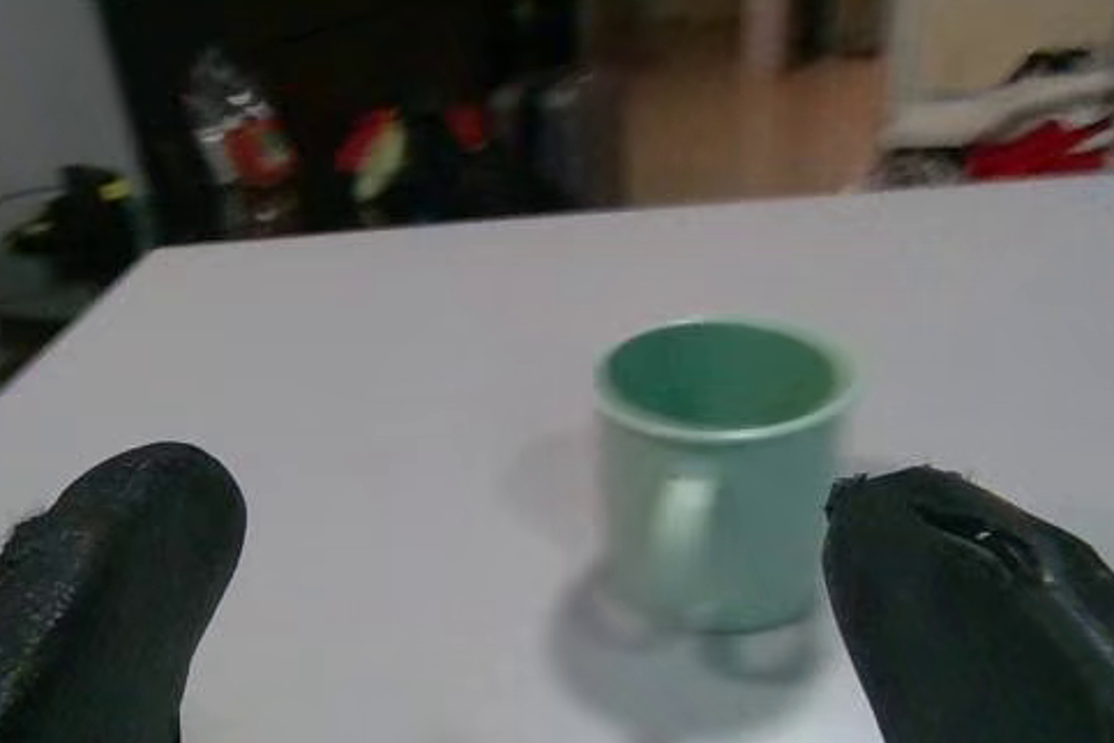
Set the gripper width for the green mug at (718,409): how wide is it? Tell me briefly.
Close to 7.2 centimetres.
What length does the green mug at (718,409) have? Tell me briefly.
About 10.3 centimetres, I think.
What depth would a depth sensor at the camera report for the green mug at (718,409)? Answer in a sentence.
The depth is 32.3 centimetres.
